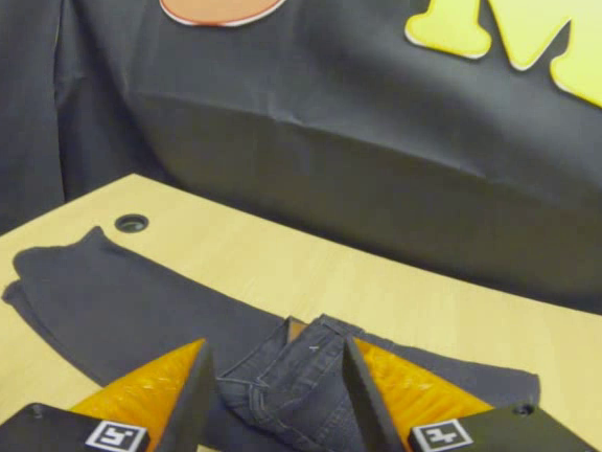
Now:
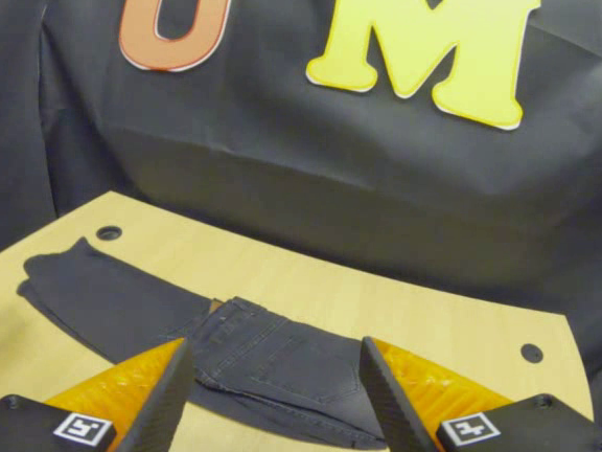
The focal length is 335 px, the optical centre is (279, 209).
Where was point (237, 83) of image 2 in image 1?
[313, 40]
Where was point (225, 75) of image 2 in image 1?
[296, 32]
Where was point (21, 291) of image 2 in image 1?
[7, 296]
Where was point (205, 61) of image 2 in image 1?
[271, 13]
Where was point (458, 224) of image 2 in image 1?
[563, 222]
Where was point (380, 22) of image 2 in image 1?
out of view
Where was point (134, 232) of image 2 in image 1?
[164, 224]
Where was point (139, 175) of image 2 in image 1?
[171, 154]
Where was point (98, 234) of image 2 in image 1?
[117, 225]
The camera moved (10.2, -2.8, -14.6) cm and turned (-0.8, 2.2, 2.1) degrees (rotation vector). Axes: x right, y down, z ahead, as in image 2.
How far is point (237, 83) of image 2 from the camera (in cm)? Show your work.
Same point in image 1: (313, 40)
Lens distortion: too large to triangulate
Estimated depth ≈ 58.8 cm
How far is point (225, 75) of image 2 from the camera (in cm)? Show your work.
Same point in image 1: (296, 32)
Lens distortion: too large to triangulate
Estimated depth ≈ 59.0 cm
